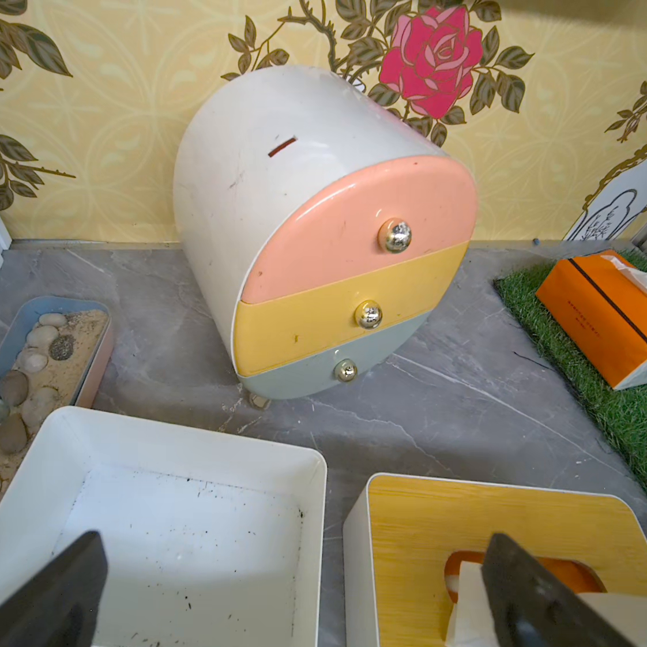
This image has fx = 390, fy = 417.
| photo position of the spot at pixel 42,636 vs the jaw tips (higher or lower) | Lower |
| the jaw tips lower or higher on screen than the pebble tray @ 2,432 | Lower |
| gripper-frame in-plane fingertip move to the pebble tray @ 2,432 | 24 cm left; 13 cm down |
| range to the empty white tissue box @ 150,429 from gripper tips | 23 cm |
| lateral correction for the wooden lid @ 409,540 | Right |
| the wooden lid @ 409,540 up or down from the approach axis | Down |
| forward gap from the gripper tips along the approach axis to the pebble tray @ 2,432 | 20 cm |
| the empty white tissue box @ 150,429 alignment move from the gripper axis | 11 cm left; 11 cm down |
